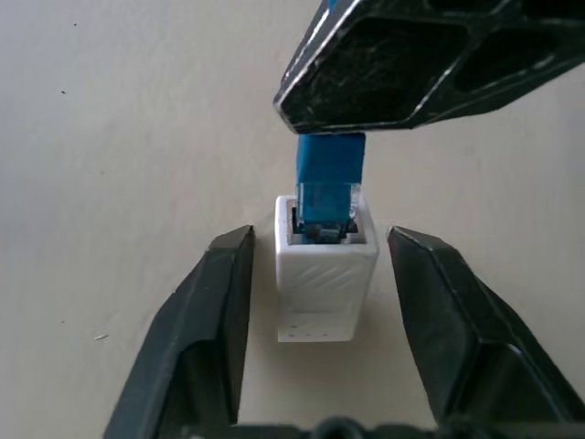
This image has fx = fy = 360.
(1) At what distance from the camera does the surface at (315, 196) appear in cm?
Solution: About 7.6 centimetres from the camera.
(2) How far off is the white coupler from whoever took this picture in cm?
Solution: I'd estimate 8.6 centimetres.
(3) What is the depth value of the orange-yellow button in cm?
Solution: No orange-yellow button in view, so I can't say.
